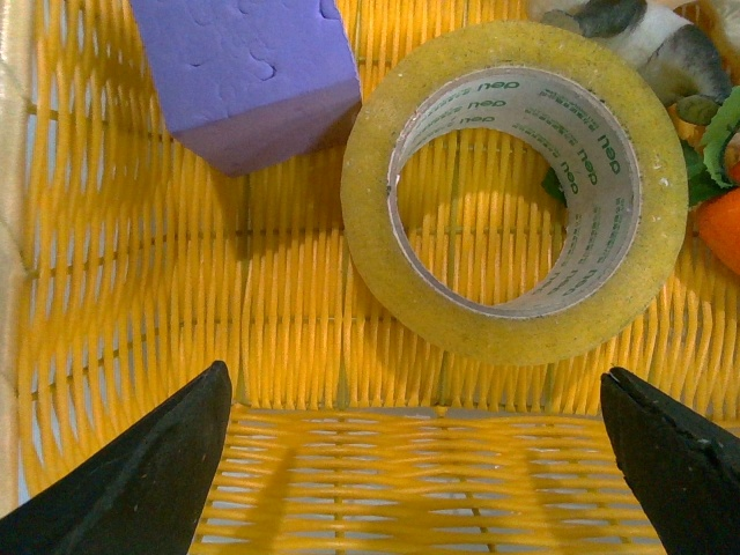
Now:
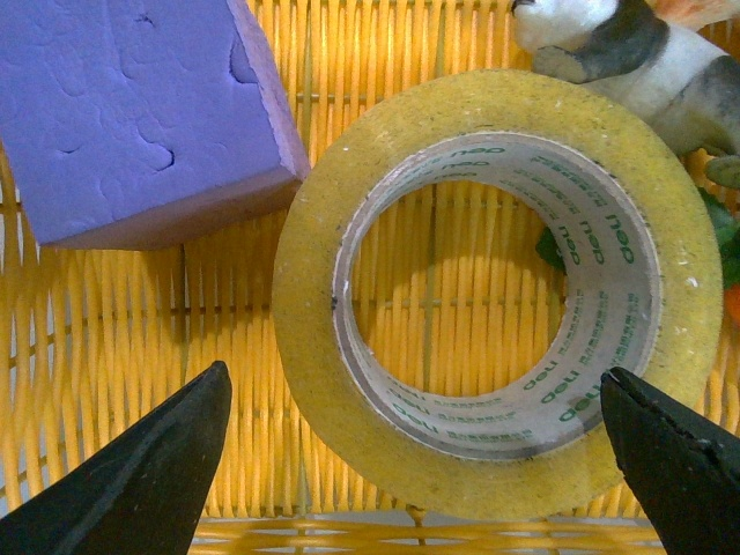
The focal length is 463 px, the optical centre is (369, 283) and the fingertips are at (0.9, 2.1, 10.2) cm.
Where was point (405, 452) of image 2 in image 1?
[441, 307]
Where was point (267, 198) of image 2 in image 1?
[331, 124]
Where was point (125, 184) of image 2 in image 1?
[237, 89]
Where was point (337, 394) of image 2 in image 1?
[390, 260]
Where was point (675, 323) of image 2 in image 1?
[652, 213]
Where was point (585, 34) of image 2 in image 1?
[581, 4]
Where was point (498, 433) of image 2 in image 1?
[514, 308]
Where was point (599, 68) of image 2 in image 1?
[592, 27]
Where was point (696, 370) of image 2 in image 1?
[669, 250]
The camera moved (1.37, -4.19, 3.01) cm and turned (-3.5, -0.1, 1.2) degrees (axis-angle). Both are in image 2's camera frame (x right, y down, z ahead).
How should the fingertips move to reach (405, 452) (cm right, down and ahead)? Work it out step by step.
In image 1: (441, 307)
Lens distortion: small
With the camera's turn undone = (441, 307) rotated by (3.5, 0.1, -1.2) degrees = (442, 277)
Parallax in y = 277 - 452 = -175 px
Pixels from centre = 277 - 283 = -6 px
Depth = (focal length * move down - pixels from centre * move ahead) / parallax = (463 * (-4.19) - (-6) * 3.01) / (-175) = (-1939.97 - (-18.06)) / (-175) = -1921.91 / (-175) = 11.0 cm
Right of the camera = (x - centre x) * depth / focal length = (405 - 369) * 11.0 / 463 = 0.9 cm
Down from the camera = (y - centre y) * depth / focal length = (452 - 283) * 11.0 / 463 = 4.0 cm
Offset = (right, down, depth) - fingertips = (0.9, 4.0, 11.0) - (0.9, 2.1, 10.2) = (0.0, 1.9, 0.8) cm
If I closed now, would that point be between the fingertips? no
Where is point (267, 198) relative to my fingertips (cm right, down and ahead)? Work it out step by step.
In image 1: (331, 124)
Lens distortion: small
With the camera's turn undone = (331, 124) rotated by (3.5, 0.1, -1.2) degrees = (327, 93)
Parallax in y = 93 - 198 = -105 px
Pixels from centre = 93 - 283 = -190 px
Depth = (focal length * move down - pixels from centre * move ahead) / parallax = (463 * (-4.19) - (-190) * 3.01) / (-105) = (-1939.97 - (-571.9)) / (-105) = -1368.07 / (-105) = 13.0 cm
Right of the camera = (x - centre x) * depth / focal length = (267 - 369) * 13.0 / 463 = -2.9 cm
Down from the camera = (y - centre y) * depth / focal length = (198 - 283) * 13.0 / 463 = -2.4 cm
Offset = (right, down, depth) - fingertips = (-2.9, -2.4, 13.0) - (0.9, 2.1, 10.2) = (-3.8, -4.5, 2.8) cm
If I closed now, would that point be between the fingertips? no
